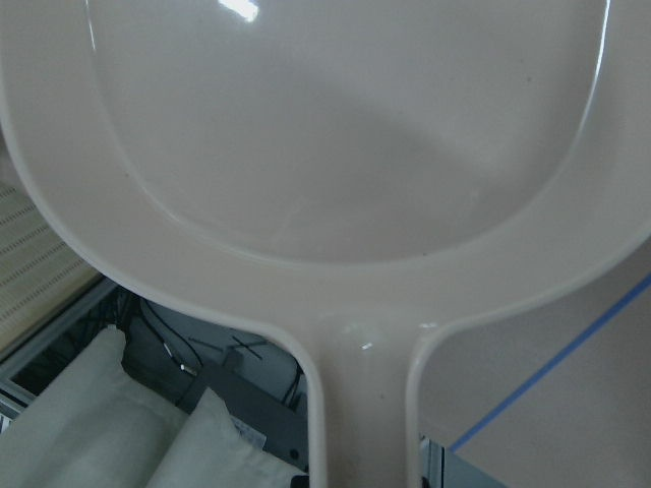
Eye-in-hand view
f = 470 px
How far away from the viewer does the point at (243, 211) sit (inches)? The point at (243, 211) sits about 7.0 inches away.
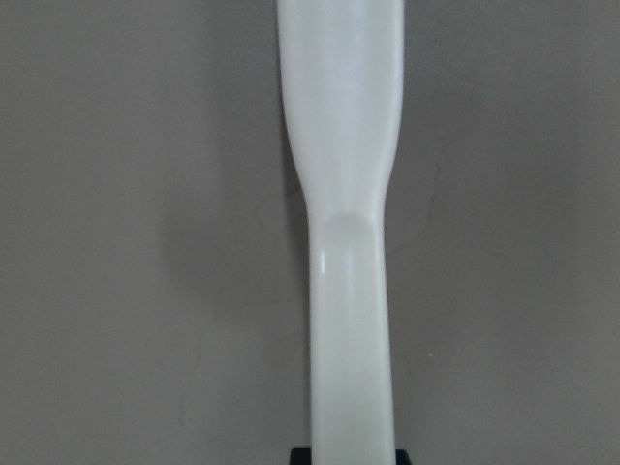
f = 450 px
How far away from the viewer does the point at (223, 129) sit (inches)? The point at (223, 129) sits about 8.0 inches away.
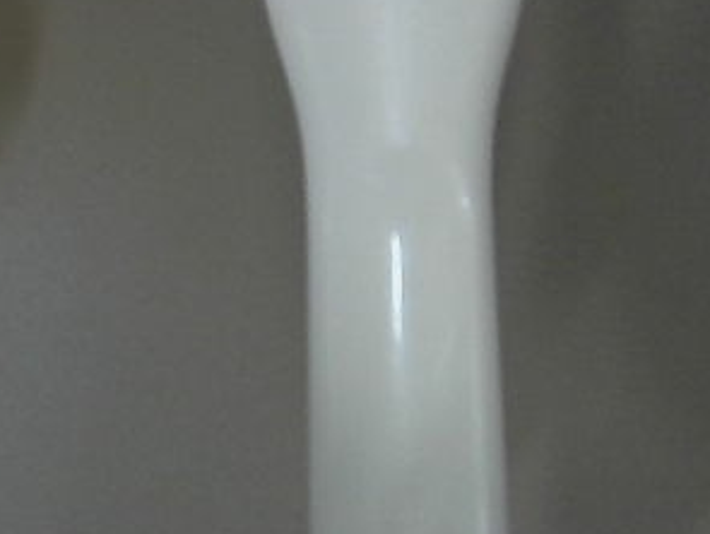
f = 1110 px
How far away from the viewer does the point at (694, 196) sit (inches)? The point at (694, 196) sits about 7.6 inches away.
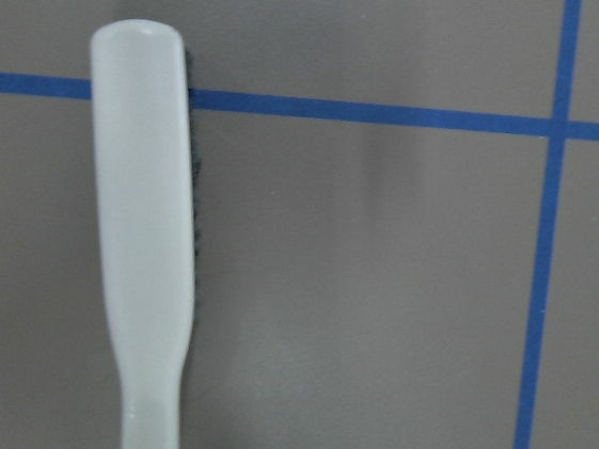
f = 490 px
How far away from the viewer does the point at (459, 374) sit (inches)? The point at (459, 374) sits about 11.3 inches away.
